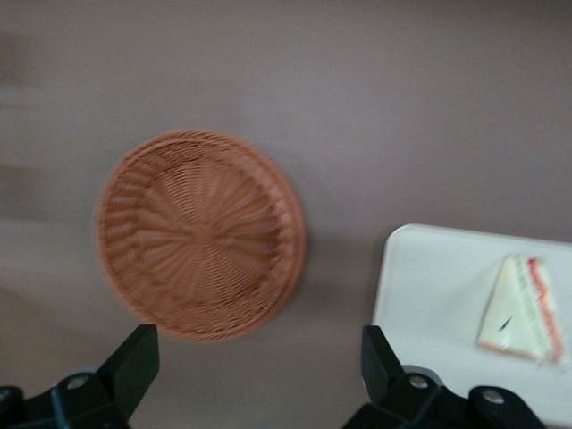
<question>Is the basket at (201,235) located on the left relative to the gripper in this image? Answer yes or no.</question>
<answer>Yes.</answer>
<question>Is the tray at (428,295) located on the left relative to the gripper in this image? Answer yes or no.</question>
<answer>No.</answer>
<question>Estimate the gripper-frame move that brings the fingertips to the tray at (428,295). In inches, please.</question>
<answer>Right by 8.6 inches, down by 4.5 inches and forward by 12.8 inches.</answer>
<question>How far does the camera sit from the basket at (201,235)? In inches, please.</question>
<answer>Roughly 20.1 inches.</answer>
